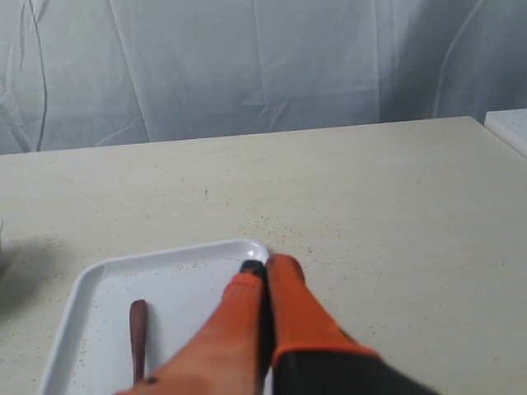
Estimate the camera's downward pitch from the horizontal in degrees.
34°.
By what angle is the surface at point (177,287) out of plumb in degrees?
88°.
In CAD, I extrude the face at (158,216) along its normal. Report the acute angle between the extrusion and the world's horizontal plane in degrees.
90°.
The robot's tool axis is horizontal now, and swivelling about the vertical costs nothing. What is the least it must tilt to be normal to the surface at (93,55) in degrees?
0°.
